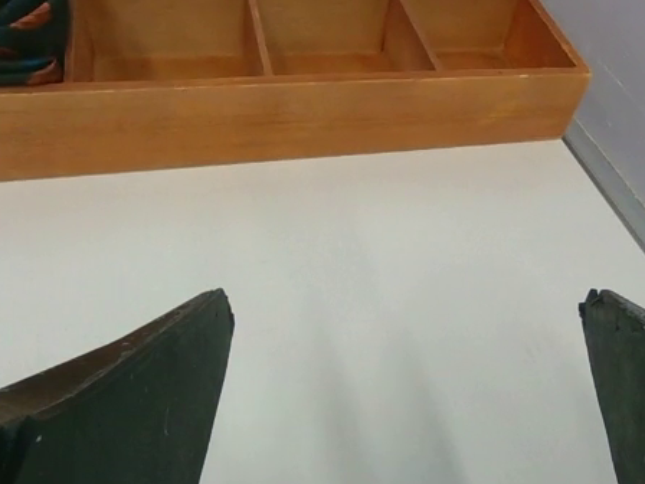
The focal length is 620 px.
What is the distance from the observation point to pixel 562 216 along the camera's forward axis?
1.038 feet

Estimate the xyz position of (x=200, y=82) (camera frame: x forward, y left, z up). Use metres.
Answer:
(0.283, 0.052, 0.070)

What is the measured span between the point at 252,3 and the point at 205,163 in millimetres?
88

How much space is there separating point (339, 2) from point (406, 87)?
88mm

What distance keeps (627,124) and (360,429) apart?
28.3 centimetres

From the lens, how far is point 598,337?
132 mm

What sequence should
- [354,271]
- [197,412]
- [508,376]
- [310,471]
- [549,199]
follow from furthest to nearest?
[549,199] → [354,271] → [508,376] → [310,471] → [197,412]

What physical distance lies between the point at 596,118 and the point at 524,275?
18.9 cm

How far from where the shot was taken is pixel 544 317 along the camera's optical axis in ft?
0.903

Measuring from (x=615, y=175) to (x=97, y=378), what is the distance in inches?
15.00

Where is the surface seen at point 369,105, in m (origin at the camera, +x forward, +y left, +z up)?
(0.307, -0.024, 0.067)

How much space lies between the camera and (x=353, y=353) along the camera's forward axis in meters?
0.258

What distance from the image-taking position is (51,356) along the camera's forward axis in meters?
0.249

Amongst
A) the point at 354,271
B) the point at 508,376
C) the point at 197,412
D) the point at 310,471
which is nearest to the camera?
the point at 197,412

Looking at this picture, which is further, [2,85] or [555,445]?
[2,85]

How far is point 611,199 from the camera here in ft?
1.156

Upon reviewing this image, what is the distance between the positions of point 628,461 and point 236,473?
0.483 feet

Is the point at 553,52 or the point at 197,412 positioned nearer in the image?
the point at 197,412

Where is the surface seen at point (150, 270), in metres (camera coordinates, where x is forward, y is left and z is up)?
(0.277, 0.071, -0.012)

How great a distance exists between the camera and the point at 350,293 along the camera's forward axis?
276mm

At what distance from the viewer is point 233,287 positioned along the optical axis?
0.275 m

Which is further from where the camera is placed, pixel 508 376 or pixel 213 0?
pixel 213 0

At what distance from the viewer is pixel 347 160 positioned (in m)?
0.330
